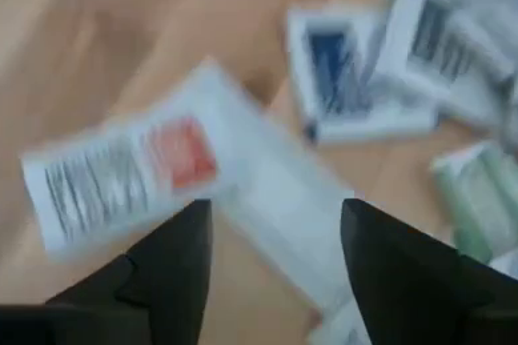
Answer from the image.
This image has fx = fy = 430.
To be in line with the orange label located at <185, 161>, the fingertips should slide 0.027 metres left.
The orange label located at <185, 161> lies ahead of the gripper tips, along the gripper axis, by 0.028 metres.
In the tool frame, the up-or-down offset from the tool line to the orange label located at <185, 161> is 0.005 metres up.
